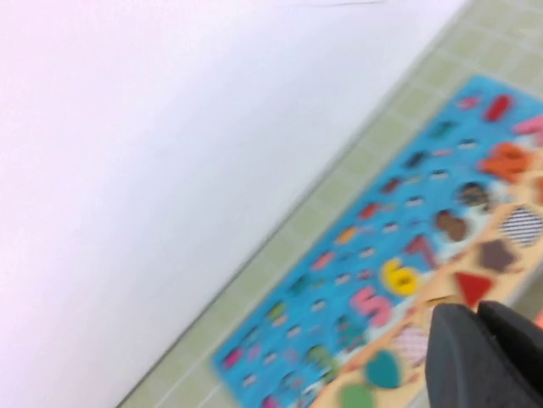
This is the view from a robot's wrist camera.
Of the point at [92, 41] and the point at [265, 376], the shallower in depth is the point at [92, 41].
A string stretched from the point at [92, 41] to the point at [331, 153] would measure 12.2 in.
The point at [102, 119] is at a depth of 16.0 in.
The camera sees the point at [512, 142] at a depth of 20.5 in.
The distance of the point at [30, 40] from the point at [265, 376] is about 14.5 in.
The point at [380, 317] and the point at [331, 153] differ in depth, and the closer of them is the point at [380, 317].
